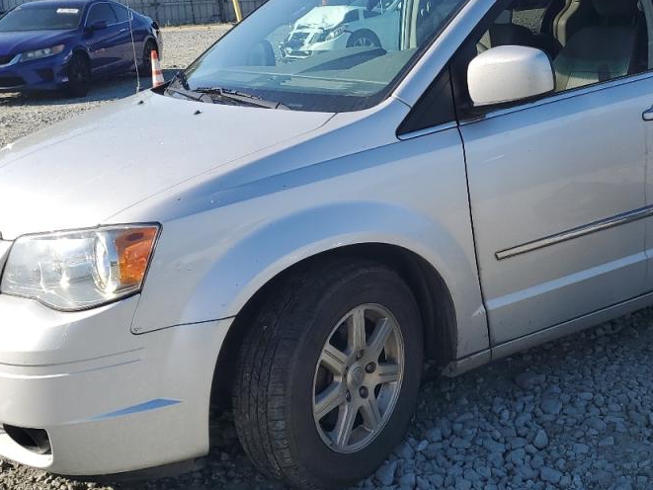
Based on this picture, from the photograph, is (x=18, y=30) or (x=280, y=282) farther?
(x=18, y=30)

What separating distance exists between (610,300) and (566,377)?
0.41m

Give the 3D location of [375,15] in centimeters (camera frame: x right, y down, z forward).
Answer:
(20, -95, 411)

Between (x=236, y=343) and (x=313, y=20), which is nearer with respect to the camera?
(x=236, y=343)

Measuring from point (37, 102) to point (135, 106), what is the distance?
1185 centimetres

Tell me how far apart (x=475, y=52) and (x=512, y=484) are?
156 cm

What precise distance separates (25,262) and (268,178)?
0.79 m

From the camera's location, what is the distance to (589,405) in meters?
3.95

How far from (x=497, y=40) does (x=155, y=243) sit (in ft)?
5.32

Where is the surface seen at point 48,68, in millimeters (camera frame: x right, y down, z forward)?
(-4046, -2604, 15253)

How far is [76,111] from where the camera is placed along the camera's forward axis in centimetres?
1369

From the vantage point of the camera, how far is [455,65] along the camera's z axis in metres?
3.61

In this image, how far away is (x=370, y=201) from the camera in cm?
336

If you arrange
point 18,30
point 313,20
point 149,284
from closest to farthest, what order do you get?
point 149,284 < point 313,20 < point 18,30

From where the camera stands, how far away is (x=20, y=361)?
10.3 ft

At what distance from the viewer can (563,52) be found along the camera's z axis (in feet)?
13.8

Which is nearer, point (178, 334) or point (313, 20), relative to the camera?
point (178, 334)

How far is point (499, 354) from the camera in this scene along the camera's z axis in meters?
3.79

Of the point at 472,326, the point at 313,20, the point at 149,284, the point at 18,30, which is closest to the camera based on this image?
the point at 149,284

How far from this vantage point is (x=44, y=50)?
50.3 feet

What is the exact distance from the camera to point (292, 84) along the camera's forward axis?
395cm

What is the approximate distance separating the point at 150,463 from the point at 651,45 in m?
2.57

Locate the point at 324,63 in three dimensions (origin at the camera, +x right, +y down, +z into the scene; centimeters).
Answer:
(-1, -73, 402)
